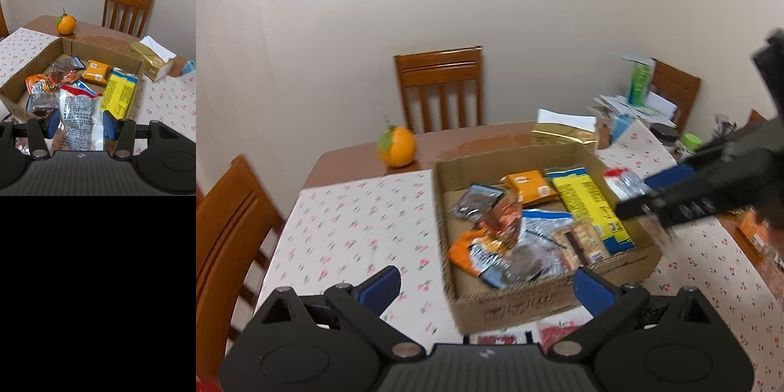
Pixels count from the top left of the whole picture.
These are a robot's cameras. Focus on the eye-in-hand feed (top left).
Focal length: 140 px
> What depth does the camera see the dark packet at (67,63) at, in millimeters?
380 millimeters.
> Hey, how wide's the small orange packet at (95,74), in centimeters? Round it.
6 centimeters.
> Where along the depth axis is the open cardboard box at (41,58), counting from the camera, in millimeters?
353 millimeters.
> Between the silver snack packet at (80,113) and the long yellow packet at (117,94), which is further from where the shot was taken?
The long yellow packet.
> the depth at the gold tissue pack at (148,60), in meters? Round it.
0.37 meters.
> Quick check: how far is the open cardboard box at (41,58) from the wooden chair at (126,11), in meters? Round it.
0.96 meters.
